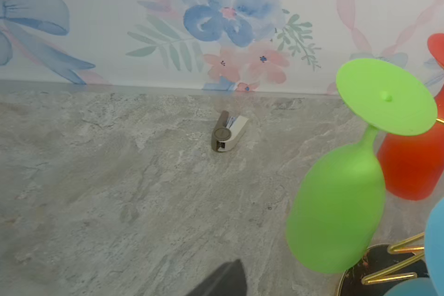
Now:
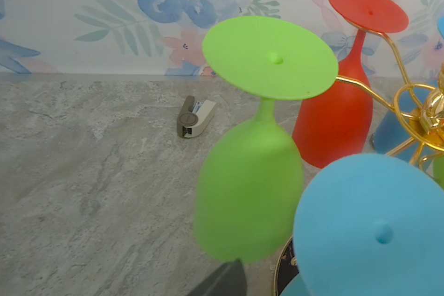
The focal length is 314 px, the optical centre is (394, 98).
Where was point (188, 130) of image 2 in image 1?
[221, 145]
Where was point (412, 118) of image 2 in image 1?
moved
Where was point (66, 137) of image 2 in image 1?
[113, 146]
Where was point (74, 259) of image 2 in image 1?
[112, 265]
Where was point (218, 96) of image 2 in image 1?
[250, 112]
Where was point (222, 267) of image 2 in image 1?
on the gripper
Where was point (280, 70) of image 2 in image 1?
moved
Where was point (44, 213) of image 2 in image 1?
[89, 218]
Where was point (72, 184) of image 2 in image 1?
[114, 192]
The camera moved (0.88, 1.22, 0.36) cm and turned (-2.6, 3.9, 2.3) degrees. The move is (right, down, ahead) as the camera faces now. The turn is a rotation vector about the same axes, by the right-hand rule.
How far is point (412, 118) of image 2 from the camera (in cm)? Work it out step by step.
Same point in image 1: it moved, so can't triangulate
Depth ≈ 22.1 cm
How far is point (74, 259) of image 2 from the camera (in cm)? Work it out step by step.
Same point in image 1: (112, 265)
Lens distortion: small, but non-square pixels can throw off triangulation
Depth ≈ 32.4 cm
